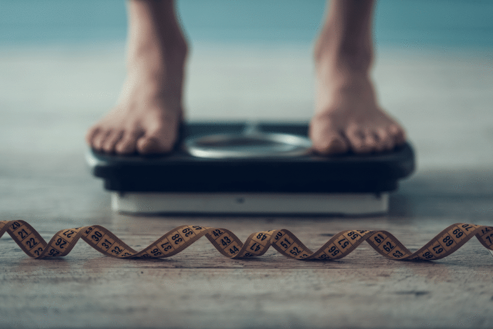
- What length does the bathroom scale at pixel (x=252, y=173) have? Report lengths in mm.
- roughly 275 millimeters
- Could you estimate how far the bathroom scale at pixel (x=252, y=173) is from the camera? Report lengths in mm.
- roughly 696 millimeters
